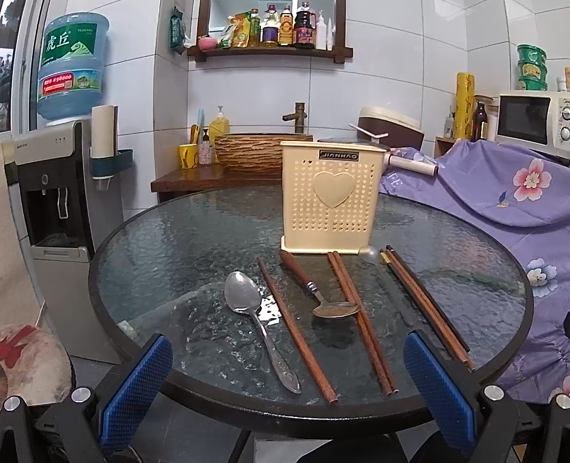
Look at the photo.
What's the depth to the surface at (391, 213) (cm)? Answer: Roughly 64.3 centimetres.
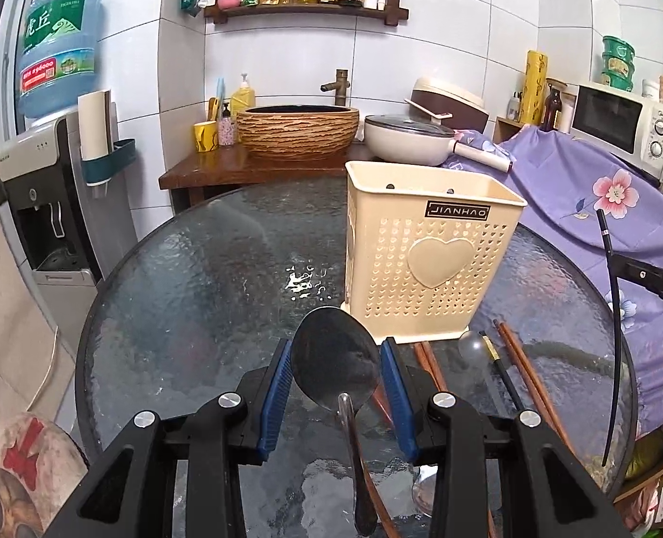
What's the depth to the surface at (206, 259) (cm)? Answer: Roughly 38.7 centimetres.
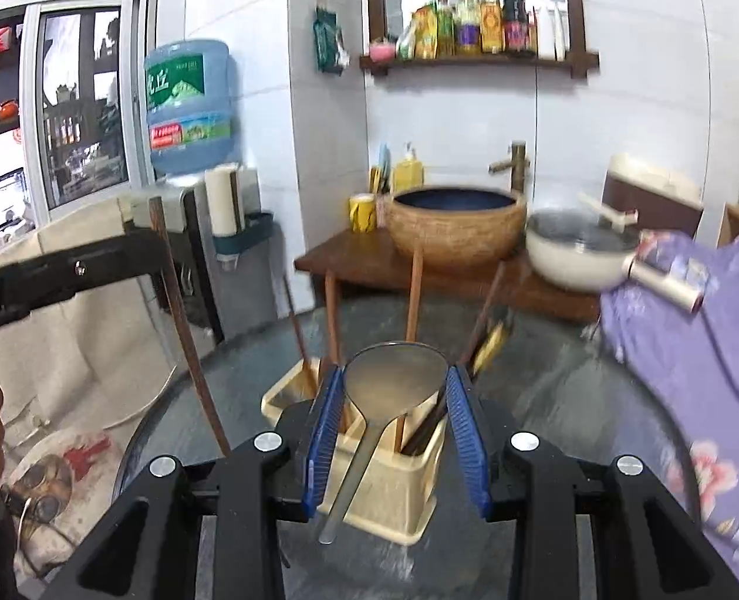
What's the depth to the surface at (652, 230) (cm)? Answer: Roughly 69.1 centimetres.
